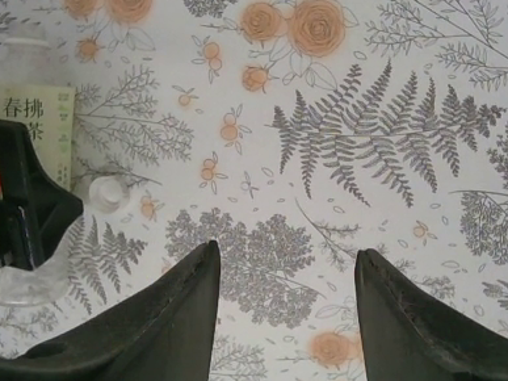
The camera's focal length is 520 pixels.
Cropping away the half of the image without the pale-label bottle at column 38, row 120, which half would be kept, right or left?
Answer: left
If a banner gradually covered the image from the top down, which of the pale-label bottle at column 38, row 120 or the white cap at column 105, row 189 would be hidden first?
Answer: the pale-label bottle
